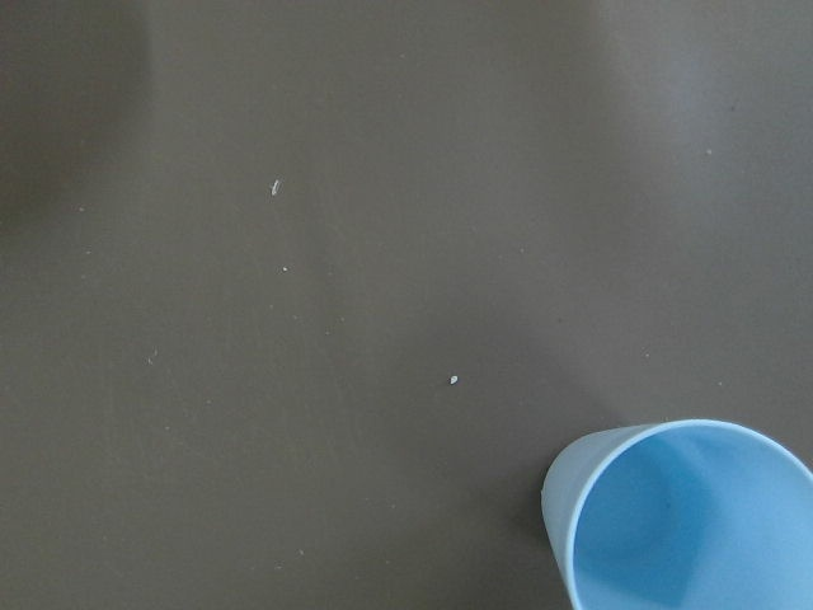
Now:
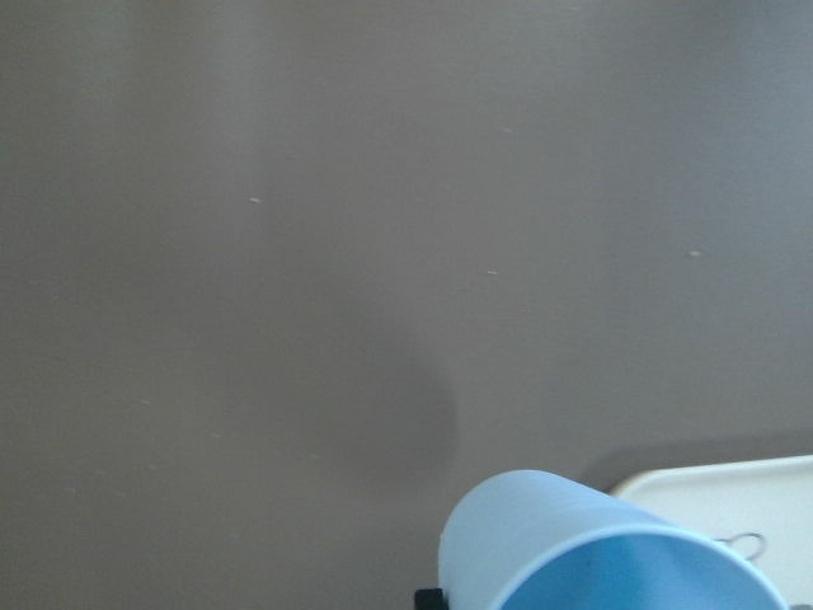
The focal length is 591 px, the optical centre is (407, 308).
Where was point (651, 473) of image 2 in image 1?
out of view
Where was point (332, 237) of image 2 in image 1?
out of view
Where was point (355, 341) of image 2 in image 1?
out of view
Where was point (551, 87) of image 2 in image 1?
out of view
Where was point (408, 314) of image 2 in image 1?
out of view
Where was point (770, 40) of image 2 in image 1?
out of view
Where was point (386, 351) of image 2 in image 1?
out of view
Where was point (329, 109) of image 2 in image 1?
out of view
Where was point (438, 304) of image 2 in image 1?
out of view
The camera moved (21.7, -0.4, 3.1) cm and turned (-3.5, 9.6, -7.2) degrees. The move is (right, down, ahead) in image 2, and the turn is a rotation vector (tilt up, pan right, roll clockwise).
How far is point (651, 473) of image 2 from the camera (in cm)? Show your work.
Match in image 1: out of view, so can't triangulate
Estimated depth ≈ 27.1 cm
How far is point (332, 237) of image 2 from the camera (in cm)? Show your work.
Match in image 1: out of view, so can't triangulate
Estimated depth ≈ 25.4 cm
